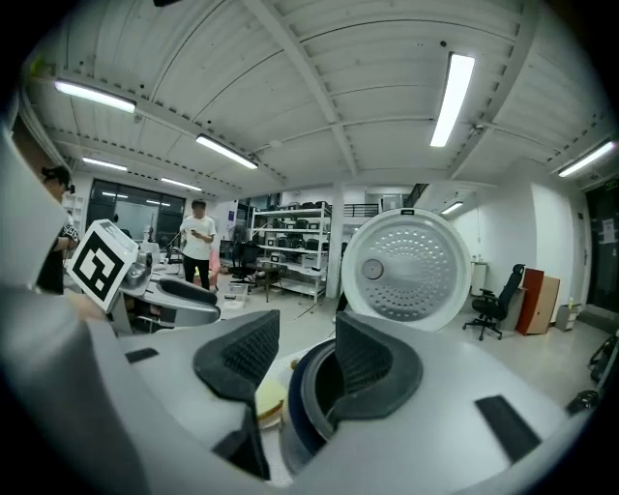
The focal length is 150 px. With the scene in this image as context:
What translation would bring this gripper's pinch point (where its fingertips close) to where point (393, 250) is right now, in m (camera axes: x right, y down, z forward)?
(0.186, -0.034, 0.177)

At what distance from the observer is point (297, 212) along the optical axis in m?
3.148

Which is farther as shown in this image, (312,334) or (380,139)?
(380,139)

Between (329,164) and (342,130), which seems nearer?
(342,130)

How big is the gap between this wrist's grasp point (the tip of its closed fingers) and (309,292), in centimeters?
292.7

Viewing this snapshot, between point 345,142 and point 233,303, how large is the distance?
3.091 meters

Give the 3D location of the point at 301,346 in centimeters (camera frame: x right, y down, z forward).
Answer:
(-8.5, 119.3, 144.6)

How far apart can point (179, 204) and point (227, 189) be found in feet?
7.437

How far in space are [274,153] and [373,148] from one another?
188.6 cm

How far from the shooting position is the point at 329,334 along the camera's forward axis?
5.617 ft

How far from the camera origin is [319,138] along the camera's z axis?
2128 mm

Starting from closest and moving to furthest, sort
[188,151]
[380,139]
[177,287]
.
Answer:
[177,287] → [380,139] → [188,151]

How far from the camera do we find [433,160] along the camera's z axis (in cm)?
201.1

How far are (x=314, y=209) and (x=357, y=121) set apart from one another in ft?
5.667

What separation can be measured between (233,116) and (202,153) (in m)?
1.444

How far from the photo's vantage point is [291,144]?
232.8 cm

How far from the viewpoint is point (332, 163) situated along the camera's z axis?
2.868m

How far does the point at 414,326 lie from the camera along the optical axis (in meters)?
0.233

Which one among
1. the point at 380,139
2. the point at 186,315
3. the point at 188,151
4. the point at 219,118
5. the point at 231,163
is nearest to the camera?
the point at 186,315

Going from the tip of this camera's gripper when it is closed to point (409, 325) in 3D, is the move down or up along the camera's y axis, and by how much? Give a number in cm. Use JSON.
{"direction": "down", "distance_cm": 11.8}

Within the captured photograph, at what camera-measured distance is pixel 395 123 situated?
1.510 metres

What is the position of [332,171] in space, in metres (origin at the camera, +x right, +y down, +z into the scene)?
(0.553, -1.654, 3.216)

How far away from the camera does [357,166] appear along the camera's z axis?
9.382ft

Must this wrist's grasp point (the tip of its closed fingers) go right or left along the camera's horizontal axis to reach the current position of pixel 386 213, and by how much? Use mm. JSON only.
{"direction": "right", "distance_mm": 172}

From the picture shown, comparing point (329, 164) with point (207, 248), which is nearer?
point (207, 248)

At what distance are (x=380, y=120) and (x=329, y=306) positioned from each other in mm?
3126

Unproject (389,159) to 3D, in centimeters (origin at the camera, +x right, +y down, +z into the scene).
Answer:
(155.5, -159.9, 238.4)
